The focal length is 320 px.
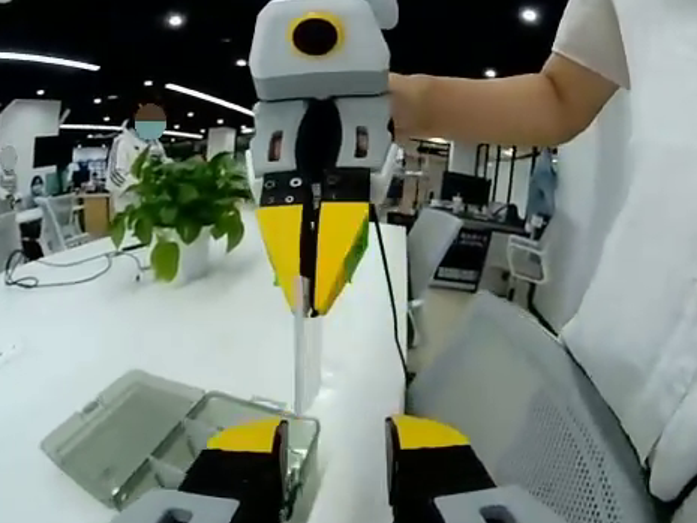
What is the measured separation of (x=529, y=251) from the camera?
221.0cm

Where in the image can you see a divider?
(308, 355)

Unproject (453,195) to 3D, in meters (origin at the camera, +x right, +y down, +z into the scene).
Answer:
(1.141, -0.724, 3.256)

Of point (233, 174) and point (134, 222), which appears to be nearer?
point (134, 222)

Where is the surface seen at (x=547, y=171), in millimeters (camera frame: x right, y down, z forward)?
(1762, -815, 2310)

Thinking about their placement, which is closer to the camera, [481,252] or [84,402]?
[84,402]

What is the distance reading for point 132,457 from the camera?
18.3 centimetres

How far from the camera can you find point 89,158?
376.0cm

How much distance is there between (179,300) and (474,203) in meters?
3.23

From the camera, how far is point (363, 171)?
143 mm

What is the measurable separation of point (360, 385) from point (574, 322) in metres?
0.27

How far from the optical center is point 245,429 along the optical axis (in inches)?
3.37

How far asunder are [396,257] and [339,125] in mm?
929

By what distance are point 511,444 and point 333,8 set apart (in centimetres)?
30.7

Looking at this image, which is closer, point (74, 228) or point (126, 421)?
point (126, 421)

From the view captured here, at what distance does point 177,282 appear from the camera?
639 millimetres

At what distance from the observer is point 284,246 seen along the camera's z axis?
12.7 cm

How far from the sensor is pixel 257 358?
0.41 meters
